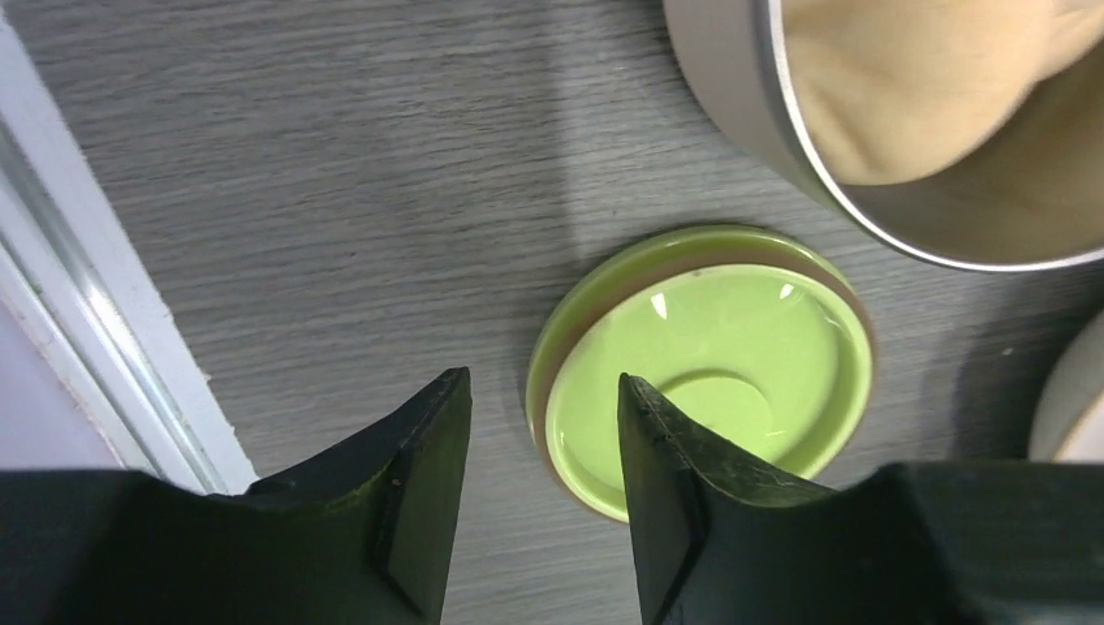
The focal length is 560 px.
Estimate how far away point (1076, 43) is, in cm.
11.1
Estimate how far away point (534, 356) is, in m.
0.17
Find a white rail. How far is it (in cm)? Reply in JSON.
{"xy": [91, 339], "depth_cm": 19.1}
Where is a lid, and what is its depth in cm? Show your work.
Location: (729, 366)
Endpoints: (525, 406), (869, 323)
Size in pixels = √((869 - 525)² + (406 - 323)²) = 354 px
True size ≈ 10.8 cm
Distance = focal length × true size / size in pixels = 560 × 10.8 / 354 = 17.1 cm
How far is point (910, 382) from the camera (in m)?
0.20
